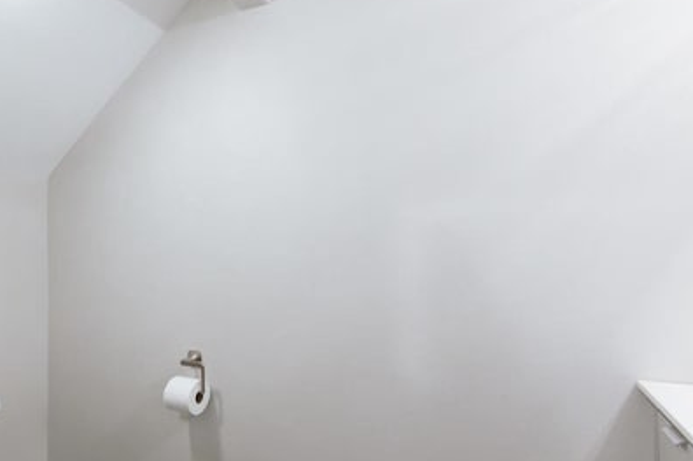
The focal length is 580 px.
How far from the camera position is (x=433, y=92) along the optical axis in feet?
5.73

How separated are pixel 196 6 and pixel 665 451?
1975 millimetres

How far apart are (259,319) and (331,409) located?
374 millimetres

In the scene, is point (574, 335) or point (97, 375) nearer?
point (574, 335)

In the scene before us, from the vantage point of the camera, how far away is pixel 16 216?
7.39 feet

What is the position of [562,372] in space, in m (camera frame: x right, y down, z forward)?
(0.58, 0.38, 1.62)

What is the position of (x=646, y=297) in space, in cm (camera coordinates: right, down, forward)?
(76, 17, 156)

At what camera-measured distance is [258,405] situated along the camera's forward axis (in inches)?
76.5

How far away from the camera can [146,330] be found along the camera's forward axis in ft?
6.99

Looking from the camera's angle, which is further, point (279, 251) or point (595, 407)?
point (279, 251)

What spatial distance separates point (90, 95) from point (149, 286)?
77 cm

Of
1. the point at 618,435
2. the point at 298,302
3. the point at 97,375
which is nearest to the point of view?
the point at 618,435

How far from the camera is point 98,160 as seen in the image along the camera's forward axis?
2258 mm

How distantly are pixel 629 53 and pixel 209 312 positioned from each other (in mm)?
1495

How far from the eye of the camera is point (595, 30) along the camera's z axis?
5.27ft

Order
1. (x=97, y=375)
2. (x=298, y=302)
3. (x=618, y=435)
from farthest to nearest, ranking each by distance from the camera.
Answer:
(x=97, y=375) > (x=298, y=302) > (x=618, y=435)

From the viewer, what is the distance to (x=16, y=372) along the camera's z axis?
2238 mm

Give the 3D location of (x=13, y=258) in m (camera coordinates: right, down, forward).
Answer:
(-1.33, 0.11, 2.23)

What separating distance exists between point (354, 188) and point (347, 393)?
2.10ft

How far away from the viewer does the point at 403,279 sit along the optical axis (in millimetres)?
1762

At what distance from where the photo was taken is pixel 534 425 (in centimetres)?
164

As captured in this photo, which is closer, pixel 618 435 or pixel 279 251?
pixel 618 435

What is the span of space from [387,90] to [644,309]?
93cm
